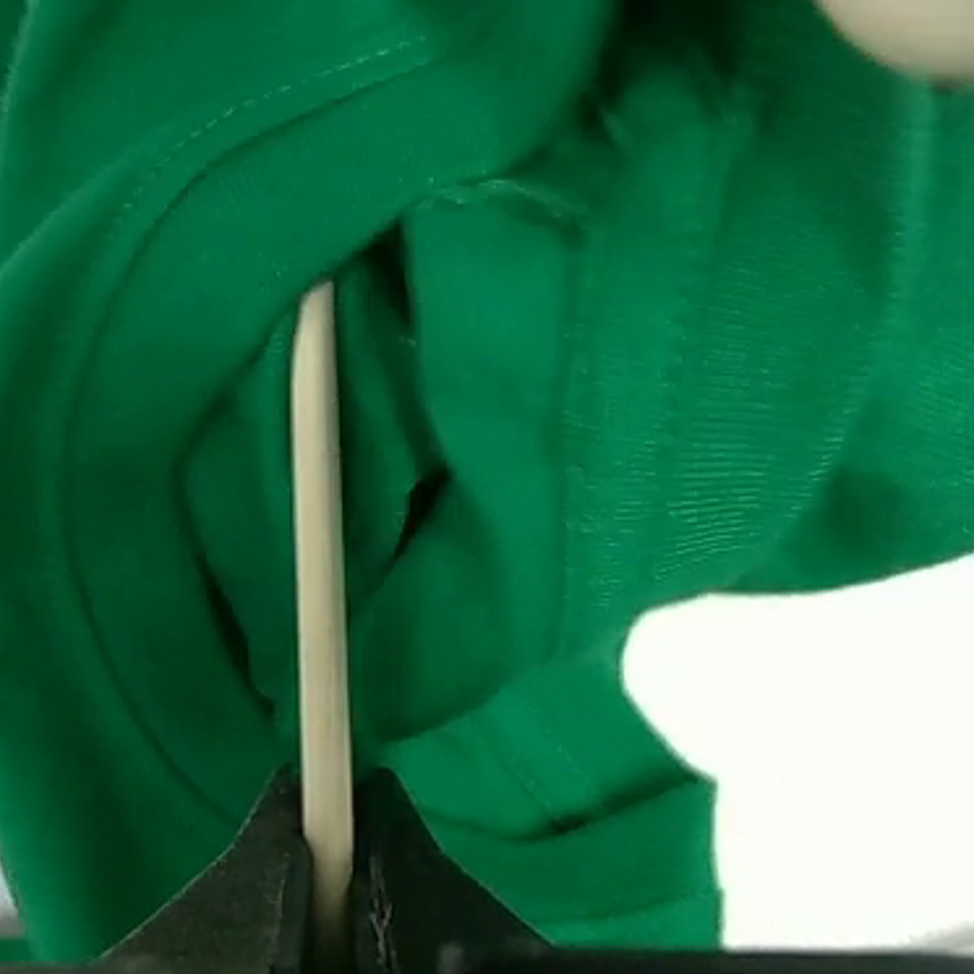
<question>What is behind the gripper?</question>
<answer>Folded green fabric fills most of the view behind the gripper, with a bright white area at the lower right.</answer>
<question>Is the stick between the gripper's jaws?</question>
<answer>Yes, the stick is between the dark jaws.</answer>
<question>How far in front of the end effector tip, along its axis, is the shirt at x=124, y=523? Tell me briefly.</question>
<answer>It's 0.025 m.</answer>
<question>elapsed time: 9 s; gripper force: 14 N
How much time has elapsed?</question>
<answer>The elapsed time is 9 s.</answer>
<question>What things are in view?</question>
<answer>Bunched green fabric, a pale wooden-looking stick, dark gripper jaws and a bright white area are in view.</answer>
